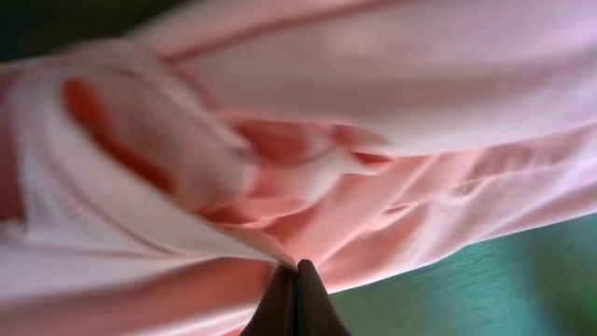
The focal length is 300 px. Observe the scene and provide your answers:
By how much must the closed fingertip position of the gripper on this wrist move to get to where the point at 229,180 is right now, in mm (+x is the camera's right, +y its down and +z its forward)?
(-28, -29, 27)

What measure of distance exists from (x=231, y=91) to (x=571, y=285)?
0.245 meters

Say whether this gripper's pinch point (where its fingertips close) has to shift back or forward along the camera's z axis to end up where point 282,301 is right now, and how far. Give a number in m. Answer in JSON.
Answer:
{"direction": "back", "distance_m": 0.027}

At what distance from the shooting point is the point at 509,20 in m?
0.115

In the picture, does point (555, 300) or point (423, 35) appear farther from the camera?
point (555, 300)

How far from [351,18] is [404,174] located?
0.228ft

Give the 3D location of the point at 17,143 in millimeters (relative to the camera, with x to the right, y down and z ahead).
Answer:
(-104, -9, 111)

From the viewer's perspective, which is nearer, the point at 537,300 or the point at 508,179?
the point at 508,179

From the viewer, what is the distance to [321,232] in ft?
0.465

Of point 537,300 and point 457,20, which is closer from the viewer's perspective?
point 457,20

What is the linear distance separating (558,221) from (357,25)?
153 millimetres

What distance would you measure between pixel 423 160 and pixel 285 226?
70 millimetres

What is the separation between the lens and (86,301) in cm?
14.2

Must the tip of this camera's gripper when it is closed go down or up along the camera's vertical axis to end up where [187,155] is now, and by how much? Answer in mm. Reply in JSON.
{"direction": "up", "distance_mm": 39}

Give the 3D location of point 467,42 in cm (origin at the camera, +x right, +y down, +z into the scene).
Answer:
(6.5, -4.9, 11.6)

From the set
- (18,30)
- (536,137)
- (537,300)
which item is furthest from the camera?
(537,300)

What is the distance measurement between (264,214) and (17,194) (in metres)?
0.097

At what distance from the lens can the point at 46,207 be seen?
0.117 meters

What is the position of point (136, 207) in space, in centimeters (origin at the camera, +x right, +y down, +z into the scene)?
(-6.5, 1.5, 12.0)

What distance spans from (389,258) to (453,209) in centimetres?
4.0

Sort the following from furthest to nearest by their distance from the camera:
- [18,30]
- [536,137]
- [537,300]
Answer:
[537,300], [536,137], [18,30]

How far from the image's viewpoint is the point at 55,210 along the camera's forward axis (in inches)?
4.62

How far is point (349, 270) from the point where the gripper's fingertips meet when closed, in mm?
70

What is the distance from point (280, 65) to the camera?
0.367 ft

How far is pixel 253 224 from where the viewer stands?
0.449 feet

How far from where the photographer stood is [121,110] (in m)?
0.111

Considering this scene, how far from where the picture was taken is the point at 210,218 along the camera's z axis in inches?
5.14
